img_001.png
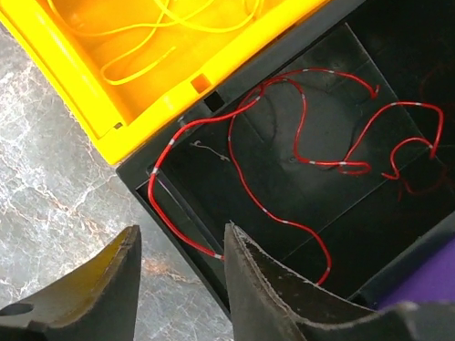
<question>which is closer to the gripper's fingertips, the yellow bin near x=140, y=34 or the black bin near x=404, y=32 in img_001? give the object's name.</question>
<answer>The yellow bin.</answer>
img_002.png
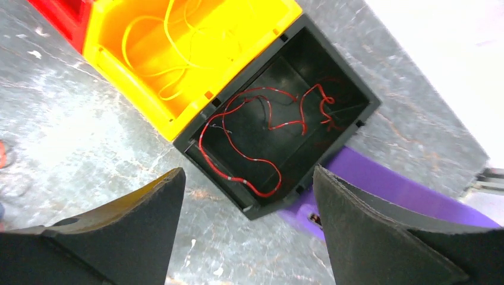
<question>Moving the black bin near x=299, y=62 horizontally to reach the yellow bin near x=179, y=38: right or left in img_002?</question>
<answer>Left.</answer>
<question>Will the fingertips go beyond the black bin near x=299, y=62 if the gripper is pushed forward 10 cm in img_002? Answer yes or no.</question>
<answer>No.</answer>
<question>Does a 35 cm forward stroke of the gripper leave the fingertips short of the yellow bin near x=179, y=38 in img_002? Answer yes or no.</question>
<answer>No.</answer>
